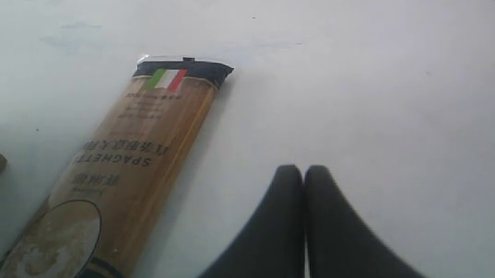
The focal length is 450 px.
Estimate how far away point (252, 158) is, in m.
0.362
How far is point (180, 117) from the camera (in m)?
0.370
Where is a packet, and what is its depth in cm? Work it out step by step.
Pixel: (130, 173)
Endpoints: (67, 169), (159, 214)
Size in pixels = √((159 − 67)² + (214 − 169)²) = 102 px
Physical size ≈ 7.5 cm
Depth = focal length × physical size ÷ size in pixels = 450 × 7.5 ÷ 102 = 33.1 cm
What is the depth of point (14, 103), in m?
0.447
